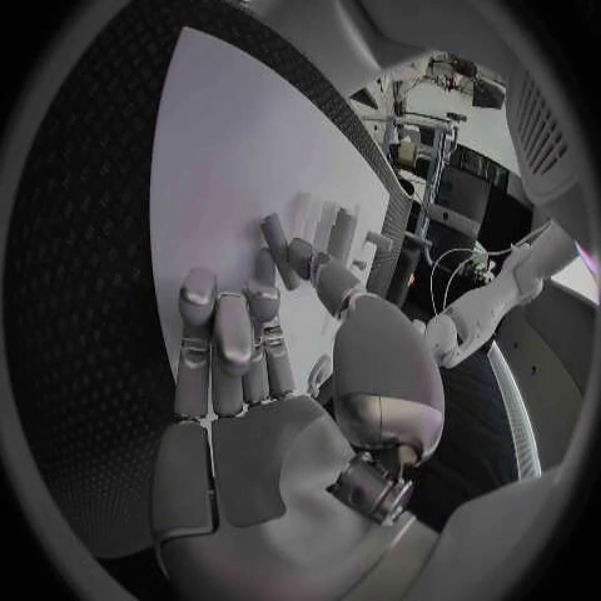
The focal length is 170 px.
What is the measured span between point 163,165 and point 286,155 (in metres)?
0.087

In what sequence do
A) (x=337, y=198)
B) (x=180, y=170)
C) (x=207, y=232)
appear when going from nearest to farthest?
(x=180, y=170) → (x=207, y=232) → (x=337, y=198)

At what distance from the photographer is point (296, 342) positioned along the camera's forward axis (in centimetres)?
22.1

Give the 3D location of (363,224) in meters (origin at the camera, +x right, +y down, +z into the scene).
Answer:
(0.106, -0.095, 0.243)

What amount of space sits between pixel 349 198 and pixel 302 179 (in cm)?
8.7

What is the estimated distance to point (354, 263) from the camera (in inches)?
9.74

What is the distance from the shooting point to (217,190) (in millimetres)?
89

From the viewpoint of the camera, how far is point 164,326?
0.304 feet

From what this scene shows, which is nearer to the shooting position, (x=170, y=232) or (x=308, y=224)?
(x=170, y=232)

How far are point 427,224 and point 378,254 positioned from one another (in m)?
0.818

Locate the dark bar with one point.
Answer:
(273, 234)

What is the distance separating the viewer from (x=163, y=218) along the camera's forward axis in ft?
0.237

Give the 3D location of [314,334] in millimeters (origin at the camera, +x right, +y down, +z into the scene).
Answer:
(28, 43, 253)

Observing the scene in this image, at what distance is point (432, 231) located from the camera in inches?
32.38

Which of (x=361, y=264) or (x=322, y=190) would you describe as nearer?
(x=322, y=190)

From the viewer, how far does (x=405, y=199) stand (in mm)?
419

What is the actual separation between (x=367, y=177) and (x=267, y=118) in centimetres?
17.4

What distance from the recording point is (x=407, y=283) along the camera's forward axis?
44.49 inches
